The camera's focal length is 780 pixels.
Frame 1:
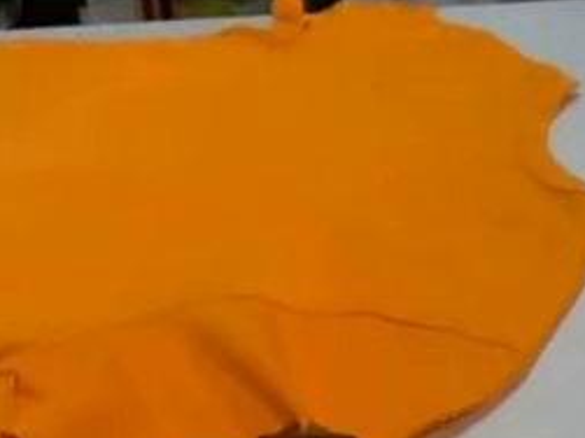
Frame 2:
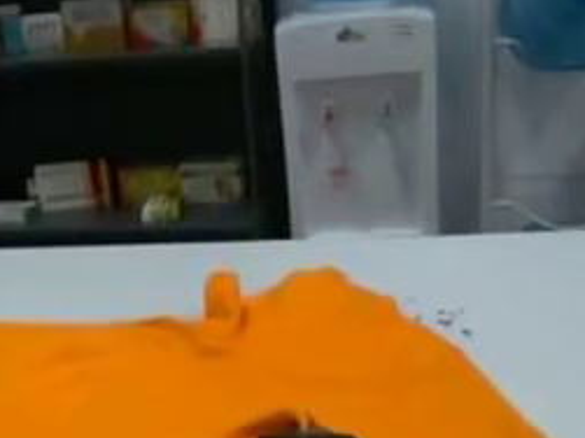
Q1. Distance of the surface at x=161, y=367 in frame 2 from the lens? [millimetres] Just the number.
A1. 470

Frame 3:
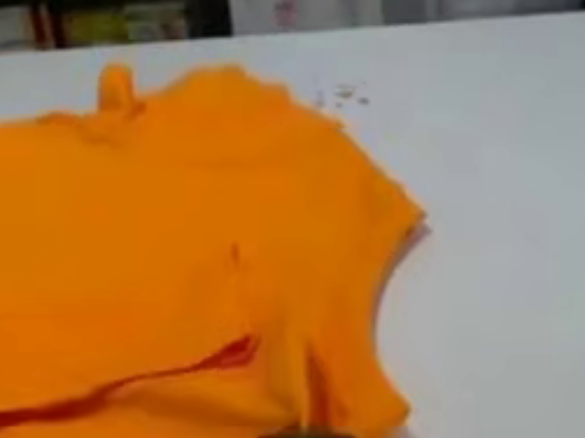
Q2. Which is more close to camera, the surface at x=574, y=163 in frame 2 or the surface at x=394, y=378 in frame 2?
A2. surface at x=394, y=378 in frame 2

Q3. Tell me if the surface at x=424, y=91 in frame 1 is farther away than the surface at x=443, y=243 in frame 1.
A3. Yes.

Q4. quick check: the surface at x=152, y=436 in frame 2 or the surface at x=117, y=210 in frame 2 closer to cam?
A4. surface at x=152, y=436 in frame 2

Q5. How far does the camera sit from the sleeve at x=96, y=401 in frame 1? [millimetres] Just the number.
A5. 250

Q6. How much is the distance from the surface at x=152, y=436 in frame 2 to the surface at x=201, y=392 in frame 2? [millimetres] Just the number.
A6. 45

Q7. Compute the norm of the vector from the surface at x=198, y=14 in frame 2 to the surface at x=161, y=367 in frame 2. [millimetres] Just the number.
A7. 1201

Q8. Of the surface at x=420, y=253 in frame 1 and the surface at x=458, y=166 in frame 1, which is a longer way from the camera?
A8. surface at x=458, y=166 in frame 1

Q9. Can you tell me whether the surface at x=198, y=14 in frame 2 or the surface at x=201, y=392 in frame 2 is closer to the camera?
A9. surface at x=201, y=392 in frame 2

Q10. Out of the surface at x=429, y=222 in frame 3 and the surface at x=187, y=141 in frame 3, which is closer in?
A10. surface at x=429, y=222 in frame 3

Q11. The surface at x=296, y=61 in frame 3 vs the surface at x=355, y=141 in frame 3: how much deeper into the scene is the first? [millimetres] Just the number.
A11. 132

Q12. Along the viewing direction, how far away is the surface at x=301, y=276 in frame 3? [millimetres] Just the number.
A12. 334

